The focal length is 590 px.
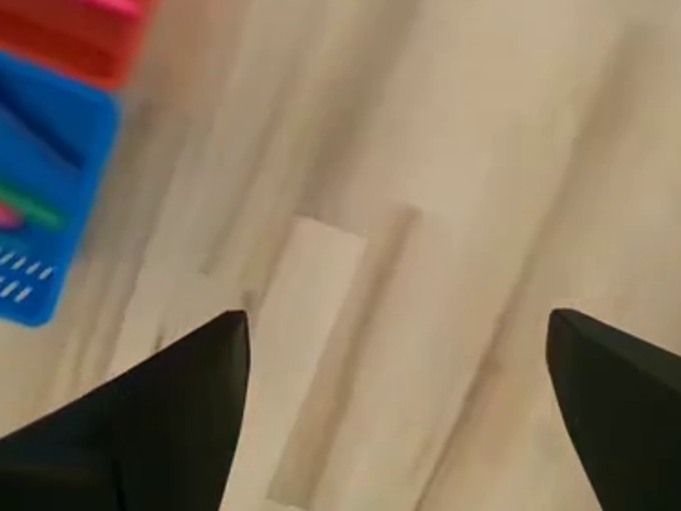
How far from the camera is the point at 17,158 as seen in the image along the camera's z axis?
0.305 metres

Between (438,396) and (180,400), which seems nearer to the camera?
(180,400)

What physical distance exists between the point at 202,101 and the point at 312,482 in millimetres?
238

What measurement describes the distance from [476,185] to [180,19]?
181mm

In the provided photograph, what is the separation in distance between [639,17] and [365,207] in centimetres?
18.2

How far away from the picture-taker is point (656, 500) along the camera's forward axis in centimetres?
7.7

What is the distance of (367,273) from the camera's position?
340 mm

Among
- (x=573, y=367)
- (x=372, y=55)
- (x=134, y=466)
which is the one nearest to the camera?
(x=134, y=466)

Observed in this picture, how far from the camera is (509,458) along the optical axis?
38.1 cm

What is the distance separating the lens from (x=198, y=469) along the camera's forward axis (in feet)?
0.267

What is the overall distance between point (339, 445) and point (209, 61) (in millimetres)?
236

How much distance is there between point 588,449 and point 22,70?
0.255 meters

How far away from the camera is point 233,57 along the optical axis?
305mm

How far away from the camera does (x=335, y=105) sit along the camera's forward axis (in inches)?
12.39

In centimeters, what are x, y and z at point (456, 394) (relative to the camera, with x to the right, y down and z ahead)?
(7.2, 8.5, 36.6)

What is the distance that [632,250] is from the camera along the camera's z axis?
1.145 ft

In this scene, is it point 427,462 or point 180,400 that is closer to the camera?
point 180,400

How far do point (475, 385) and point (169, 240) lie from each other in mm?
201

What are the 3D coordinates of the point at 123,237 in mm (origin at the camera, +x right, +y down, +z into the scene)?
(-118, -10, 324)

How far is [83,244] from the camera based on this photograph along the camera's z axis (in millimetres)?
323

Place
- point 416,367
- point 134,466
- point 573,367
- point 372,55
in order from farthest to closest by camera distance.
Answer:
point 416,367
point 372,55
point 573,367
point 134,466

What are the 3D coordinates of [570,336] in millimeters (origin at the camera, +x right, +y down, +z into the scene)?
(38, 13, 97)

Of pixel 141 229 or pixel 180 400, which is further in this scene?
pixel 141 229
